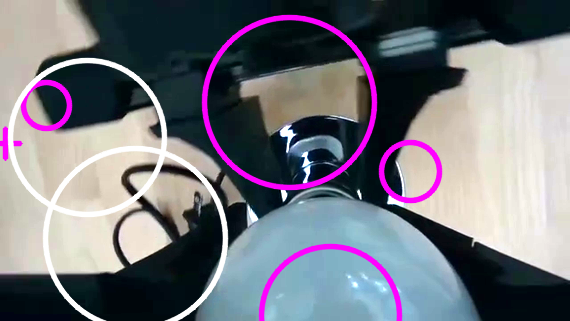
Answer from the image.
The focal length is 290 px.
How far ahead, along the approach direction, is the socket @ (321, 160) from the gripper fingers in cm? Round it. About 6 cm
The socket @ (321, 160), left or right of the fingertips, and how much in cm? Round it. 1 cm right
